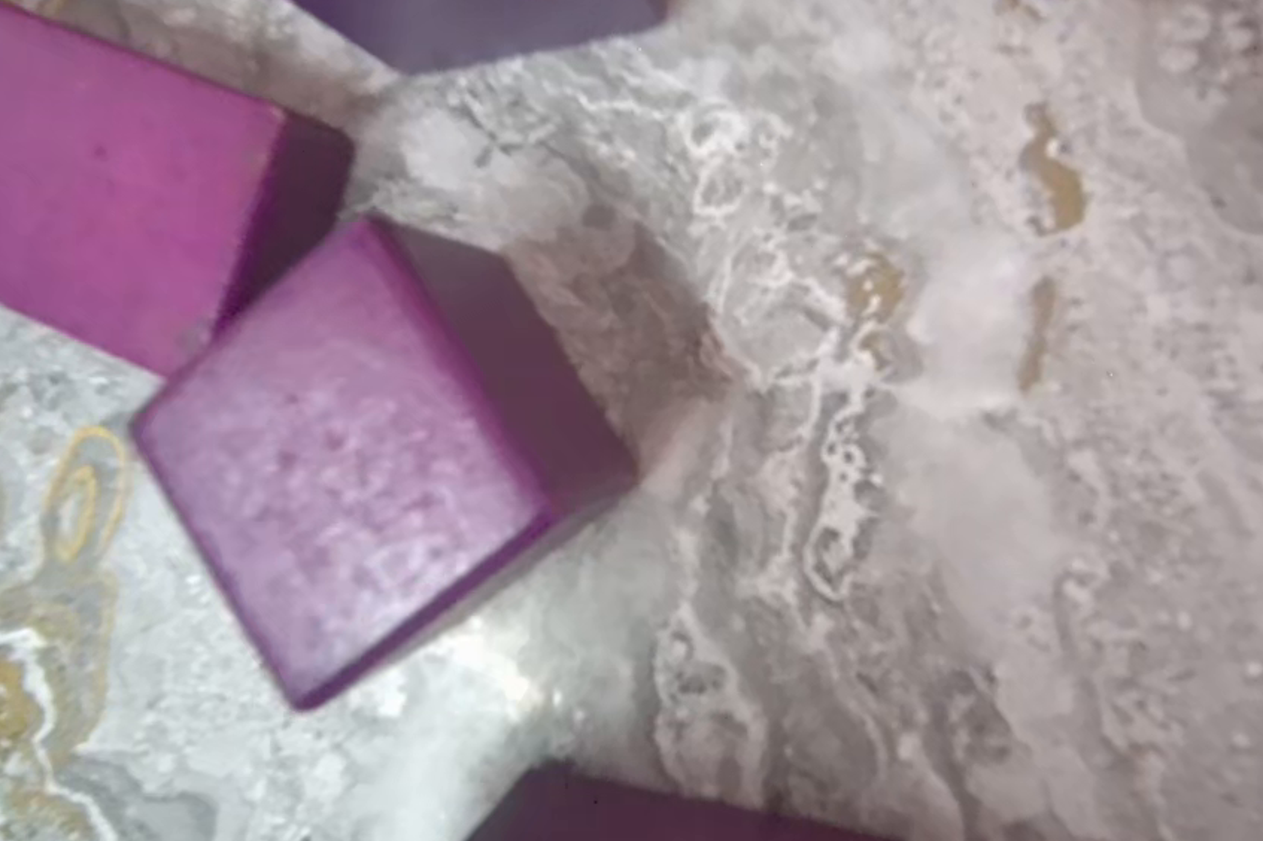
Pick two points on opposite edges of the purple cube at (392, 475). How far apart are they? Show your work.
True size ~ 2.9 cm
Edge pixels: (268, 294), (475, 596)
Size in the image = sqrt((475 - 268)**2 + (596 - 294)**2) = 366 px
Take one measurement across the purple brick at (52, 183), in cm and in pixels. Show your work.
True size ~ 2.8 cm
Edge pixels: (6, 306), (106, 43)
Size in the image = sqrt((106 - 6)**2 + (306 - 43)**2) = 281 px
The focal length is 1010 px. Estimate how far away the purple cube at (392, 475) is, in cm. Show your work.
Depth = focal length * true size / size in the image = 1010 * 2.9 / 366 = 8.0 cm
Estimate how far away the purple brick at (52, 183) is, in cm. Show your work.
Depth = focal length * true size / size in the image = 1010 * 2.8 / 281 = 10.1 cm
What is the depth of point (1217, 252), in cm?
9.6
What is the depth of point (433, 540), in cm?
8.2
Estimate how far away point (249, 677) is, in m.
0.118
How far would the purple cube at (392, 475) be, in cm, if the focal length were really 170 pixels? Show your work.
Depth = focal length * true size / size in the image = 170 * 2.9 / 366 = 1.3 cm
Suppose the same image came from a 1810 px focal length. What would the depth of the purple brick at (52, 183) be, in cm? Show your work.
Depth = focal length * true size / size in the image = 1810 * 2.8 / 281 = 18.0 cm
